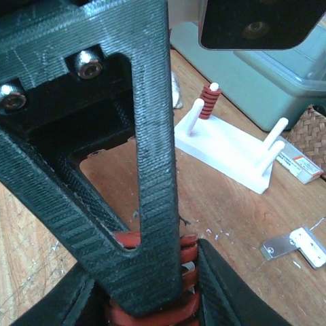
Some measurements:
* **tool tip to the small spring at 209,100:** 37.3 cm.
